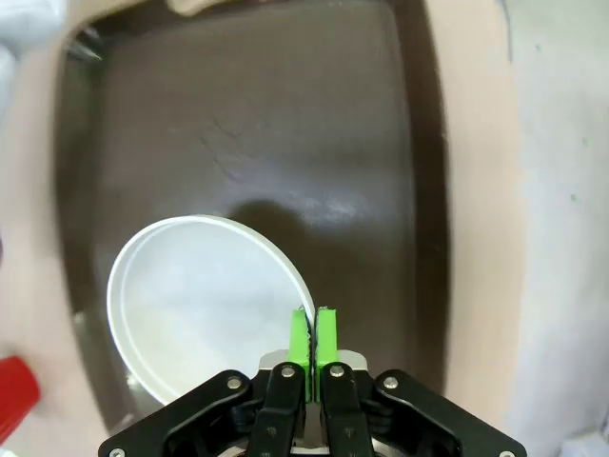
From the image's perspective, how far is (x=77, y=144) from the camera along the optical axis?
233mm

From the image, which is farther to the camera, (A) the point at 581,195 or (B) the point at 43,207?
(A) the point at 581,195

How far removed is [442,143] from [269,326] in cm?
15.4

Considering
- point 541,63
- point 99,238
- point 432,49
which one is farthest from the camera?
point 541,63

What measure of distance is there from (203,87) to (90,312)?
0.20m

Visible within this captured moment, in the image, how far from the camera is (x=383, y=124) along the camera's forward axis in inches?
8.65

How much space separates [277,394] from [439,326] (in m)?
0.17

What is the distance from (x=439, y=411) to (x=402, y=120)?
18.8cm

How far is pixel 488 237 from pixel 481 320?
0.206 feet

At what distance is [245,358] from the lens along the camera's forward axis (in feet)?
0.60

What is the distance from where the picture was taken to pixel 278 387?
0.09 m

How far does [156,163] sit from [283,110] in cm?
10.0

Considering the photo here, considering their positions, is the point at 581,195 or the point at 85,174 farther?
the point at 581,195

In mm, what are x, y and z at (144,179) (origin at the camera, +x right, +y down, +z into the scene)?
(-123, -42, 236)

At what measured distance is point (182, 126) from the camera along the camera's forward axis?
0.23 m

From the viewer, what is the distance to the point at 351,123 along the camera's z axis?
0.22 meters

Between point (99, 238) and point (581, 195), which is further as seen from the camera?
point (581, 195)

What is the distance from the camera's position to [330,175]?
0.742 ft

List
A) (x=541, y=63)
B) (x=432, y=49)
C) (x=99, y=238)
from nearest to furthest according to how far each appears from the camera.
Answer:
(x=432, y=49) < (x=99, y=238) < (x=541, y=63)

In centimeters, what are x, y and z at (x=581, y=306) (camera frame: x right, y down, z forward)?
(112.5, 28.8, 109.0)

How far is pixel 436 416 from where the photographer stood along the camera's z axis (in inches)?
3.14

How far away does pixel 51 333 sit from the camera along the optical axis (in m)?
0.27

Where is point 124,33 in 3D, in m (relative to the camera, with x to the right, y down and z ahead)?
(-0.153, -0.167, 0.222)
